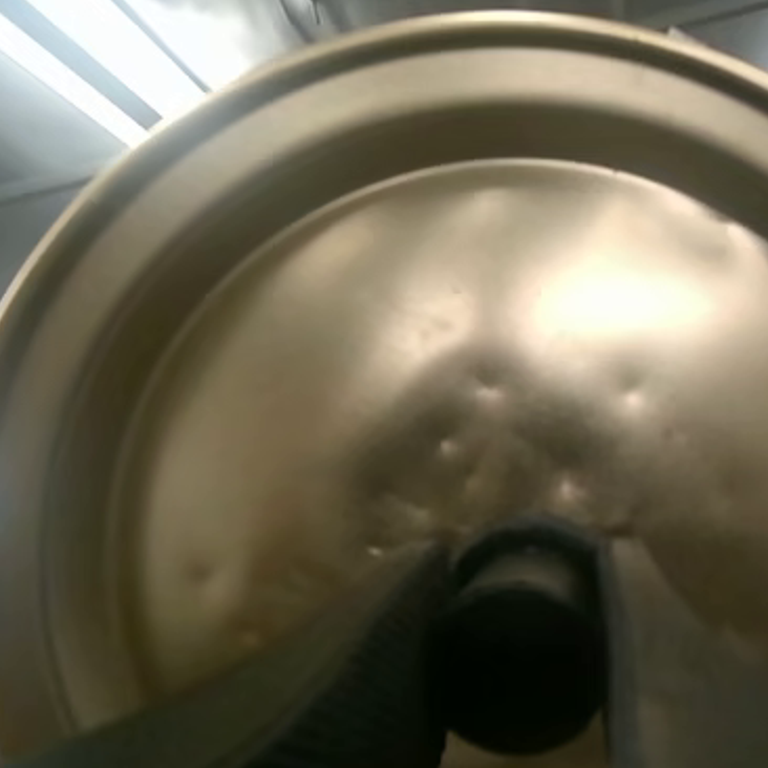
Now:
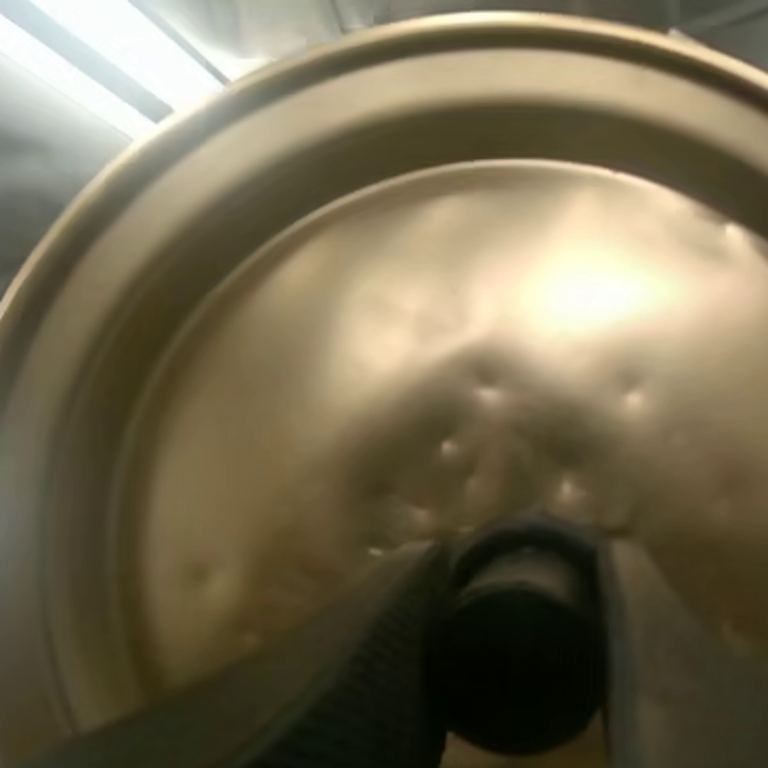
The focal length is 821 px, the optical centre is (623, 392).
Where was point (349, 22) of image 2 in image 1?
out of view
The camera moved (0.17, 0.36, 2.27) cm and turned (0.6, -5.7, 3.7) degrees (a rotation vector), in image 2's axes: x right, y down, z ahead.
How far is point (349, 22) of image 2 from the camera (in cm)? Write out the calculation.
Match in image 1: out of view, so can't triangulate
Estimated depth ~ 161.5 cm
